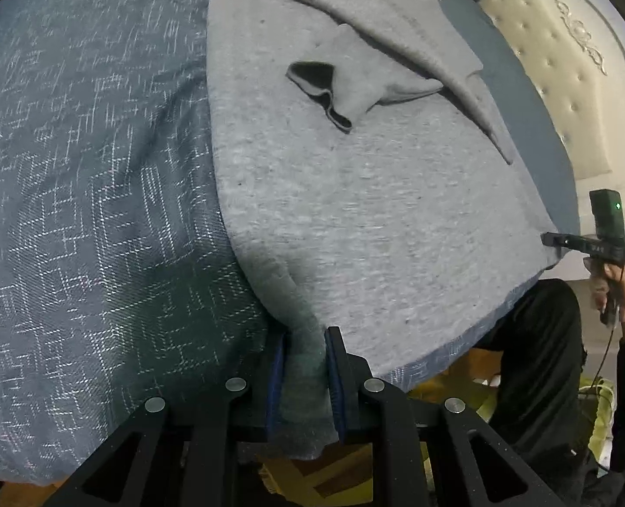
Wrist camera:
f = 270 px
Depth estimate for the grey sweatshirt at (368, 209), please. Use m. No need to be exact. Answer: ~0.16 m
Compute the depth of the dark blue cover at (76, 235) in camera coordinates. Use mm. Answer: ~84 mm
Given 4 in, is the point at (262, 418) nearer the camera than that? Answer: yep
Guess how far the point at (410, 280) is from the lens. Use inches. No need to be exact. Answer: ~7 in
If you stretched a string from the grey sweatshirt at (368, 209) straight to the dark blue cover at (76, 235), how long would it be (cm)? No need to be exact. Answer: ~16 cm
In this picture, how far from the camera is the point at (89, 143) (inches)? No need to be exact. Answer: ~4 in
